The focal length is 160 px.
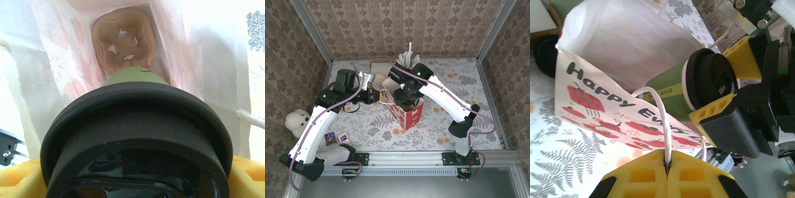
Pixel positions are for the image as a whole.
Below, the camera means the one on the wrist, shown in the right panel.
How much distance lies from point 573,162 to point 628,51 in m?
0.247

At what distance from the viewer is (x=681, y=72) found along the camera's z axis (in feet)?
0.559

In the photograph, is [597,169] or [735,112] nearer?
[735,112]

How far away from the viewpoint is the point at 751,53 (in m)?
0.187

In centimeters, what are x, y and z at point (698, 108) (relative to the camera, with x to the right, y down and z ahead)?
(3.4, 0.9, 15.7)

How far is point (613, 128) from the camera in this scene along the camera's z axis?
0.258m

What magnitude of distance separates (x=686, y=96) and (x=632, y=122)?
81mm

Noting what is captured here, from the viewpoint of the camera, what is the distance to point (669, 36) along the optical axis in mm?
227

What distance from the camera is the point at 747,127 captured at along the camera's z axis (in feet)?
0.384

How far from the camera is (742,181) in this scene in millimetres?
575

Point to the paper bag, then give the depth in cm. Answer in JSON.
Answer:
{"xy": [613, 61], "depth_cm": 30.2}

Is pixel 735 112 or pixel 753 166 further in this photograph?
pixel 753 166

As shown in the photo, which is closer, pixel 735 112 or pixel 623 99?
pixel 735 112

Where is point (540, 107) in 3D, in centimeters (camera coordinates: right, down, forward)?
(-24.6, 1.7, 31.8)

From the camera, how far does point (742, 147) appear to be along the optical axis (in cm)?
12.8

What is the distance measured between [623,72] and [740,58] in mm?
221

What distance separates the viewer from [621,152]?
0.378 m

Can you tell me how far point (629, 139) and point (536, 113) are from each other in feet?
0.622

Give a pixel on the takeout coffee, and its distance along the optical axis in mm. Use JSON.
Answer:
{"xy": [669, 92], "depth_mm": 181}
